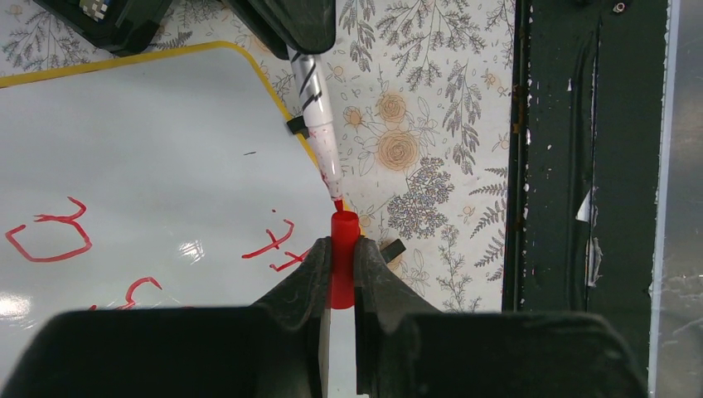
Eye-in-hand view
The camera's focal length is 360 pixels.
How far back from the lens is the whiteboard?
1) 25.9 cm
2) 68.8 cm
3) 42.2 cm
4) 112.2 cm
1
